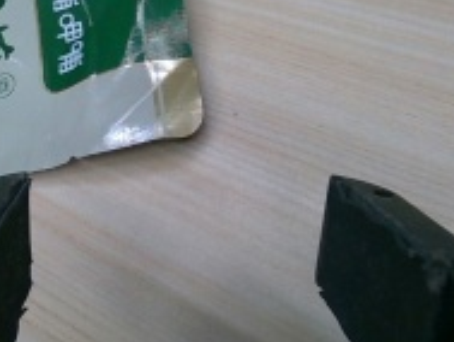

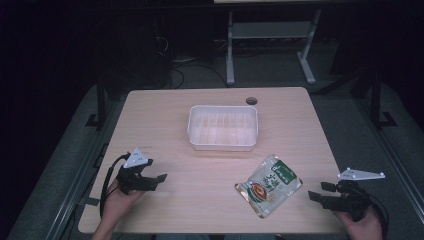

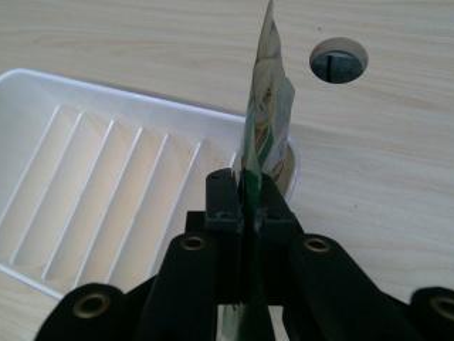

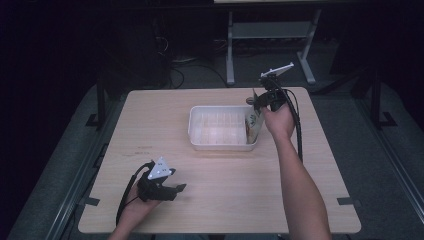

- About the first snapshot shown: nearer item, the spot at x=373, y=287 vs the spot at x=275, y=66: spot at x=373, y=287
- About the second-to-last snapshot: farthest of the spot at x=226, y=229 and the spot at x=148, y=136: spot at x=148, y=136
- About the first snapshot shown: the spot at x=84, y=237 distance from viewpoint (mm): 146
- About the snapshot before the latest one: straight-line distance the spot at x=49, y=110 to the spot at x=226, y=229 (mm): 237
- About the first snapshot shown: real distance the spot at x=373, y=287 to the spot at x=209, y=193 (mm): 70
